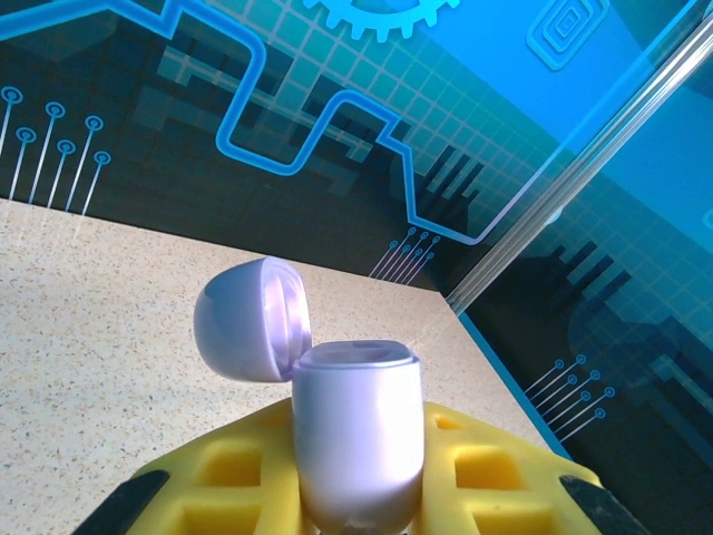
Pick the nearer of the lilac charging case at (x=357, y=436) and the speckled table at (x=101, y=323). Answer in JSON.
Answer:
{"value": "lilac charging case"}
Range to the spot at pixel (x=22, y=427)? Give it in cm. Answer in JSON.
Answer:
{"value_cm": 33.6}
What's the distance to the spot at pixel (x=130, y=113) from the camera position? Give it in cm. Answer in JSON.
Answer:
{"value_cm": 49.3}
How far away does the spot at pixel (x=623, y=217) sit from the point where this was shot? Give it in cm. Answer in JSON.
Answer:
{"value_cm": 80.9}
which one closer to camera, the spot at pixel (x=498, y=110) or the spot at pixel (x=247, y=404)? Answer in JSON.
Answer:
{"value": "spot at pixel (x=247, y=404)"}
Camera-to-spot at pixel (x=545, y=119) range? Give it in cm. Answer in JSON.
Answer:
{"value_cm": 76.6}
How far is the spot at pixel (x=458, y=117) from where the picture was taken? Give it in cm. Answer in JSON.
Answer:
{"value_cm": 68.8}
